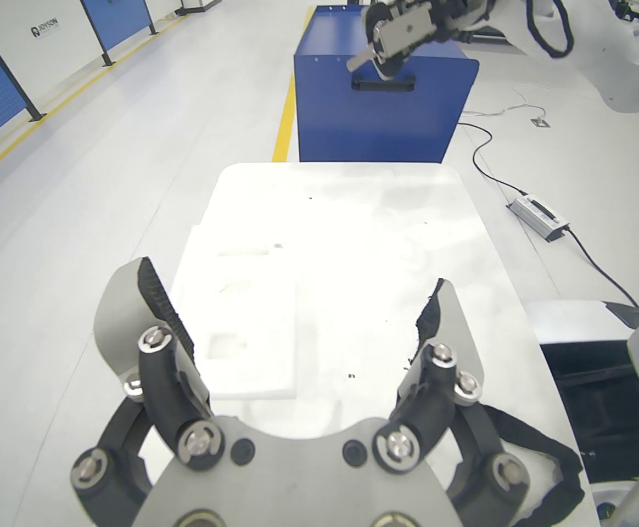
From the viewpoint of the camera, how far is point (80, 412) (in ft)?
2.60

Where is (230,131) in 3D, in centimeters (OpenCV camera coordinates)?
(-67.8, -100.7, 195.1)

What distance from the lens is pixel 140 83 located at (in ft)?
8.64

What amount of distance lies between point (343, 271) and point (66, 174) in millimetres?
2280

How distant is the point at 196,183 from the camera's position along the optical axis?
1.58 meters

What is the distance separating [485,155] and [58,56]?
423.7cm

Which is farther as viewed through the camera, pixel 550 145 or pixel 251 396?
pixel 550 145

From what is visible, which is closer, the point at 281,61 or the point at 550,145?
the point at 550,145

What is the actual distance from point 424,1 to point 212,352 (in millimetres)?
439

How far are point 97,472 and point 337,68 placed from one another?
732 millimetres

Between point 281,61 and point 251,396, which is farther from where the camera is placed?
point 281,61

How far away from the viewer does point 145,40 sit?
12.254 feet

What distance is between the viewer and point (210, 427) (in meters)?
0.06

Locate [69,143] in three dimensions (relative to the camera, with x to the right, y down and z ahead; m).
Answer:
(-2.059, -1.004, 1.933)

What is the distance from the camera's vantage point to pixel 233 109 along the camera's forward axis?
2.17 meters

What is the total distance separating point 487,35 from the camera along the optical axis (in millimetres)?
3228

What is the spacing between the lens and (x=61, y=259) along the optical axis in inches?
47.37

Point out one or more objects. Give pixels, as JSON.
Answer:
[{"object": "cable", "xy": [584, 251]}]
